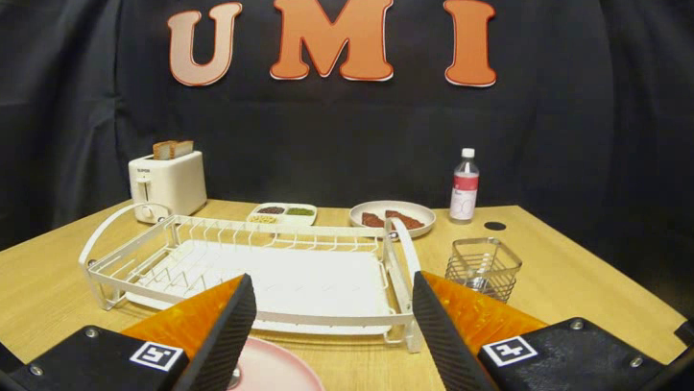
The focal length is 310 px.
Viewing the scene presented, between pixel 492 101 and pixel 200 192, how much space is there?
33.20 inches

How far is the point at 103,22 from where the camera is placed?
2.297ft

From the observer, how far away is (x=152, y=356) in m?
0.07

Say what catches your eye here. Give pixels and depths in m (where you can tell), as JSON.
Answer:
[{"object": "light wooden table", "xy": [570, 291], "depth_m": 0.370}, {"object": "white wire dish rack", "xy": [246, 267]}, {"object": "small wire basket", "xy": [483, 267]}]

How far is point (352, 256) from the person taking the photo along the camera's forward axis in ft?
1.74

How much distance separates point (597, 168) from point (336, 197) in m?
0.84

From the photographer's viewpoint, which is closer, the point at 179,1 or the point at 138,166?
the point at 138,166

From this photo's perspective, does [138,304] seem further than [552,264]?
No

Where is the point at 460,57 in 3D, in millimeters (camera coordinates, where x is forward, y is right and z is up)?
(753, 324, 426)

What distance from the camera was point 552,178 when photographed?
0.81 m

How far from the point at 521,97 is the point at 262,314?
2.892ft

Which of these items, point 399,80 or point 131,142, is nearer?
point 399,80

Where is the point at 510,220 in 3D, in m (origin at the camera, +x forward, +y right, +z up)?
(0.711, 0.405, -0.084)

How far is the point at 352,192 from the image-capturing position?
0.88m

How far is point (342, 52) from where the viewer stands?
77.2 centimetres

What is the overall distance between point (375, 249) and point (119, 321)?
0.43 m

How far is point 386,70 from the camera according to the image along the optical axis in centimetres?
77.7

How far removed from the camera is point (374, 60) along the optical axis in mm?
771
